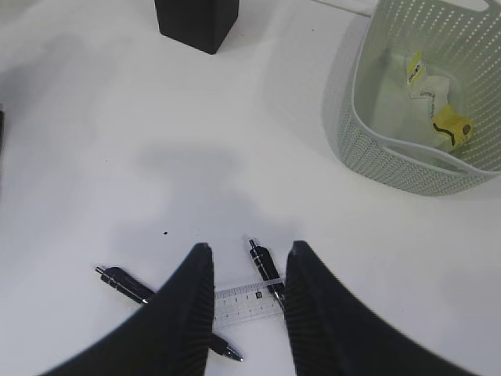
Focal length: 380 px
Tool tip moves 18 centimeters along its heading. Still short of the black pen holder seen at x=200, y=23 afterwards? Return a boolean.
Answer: true
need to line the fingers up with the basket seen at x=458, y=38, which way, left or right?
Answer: right
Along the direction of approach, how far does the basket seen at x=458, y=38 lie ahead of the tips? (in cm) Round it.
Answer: 36 centimeters
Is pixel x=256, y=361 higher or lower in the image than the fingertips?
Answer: lower
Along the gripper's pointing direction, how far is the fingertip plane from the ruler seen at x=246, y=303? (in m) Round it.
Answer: 0.16 meters
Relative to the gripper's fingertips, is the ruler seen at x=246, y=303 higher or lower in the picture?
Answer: lower
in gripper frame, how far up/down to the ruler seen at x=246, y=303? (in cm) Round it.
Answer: down: 17 centimeters
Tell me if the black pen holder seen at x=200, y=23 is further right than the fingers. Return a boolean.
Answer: false
